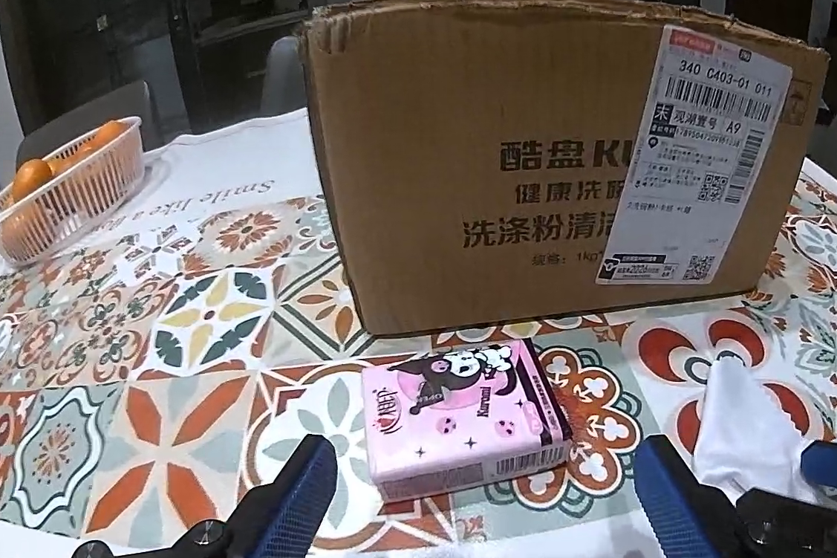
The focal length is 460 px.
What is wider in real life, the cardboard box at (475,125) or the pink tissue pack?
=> the cardboard box
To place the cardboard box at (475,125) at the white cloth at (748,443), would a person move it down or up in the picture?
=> down
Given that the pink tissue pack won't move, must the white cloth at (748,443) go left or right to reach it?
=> left
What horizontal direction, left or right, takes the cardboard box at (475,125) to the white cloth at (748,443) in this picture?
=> right
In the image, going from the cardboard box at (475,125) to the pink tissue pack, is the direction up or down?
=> down
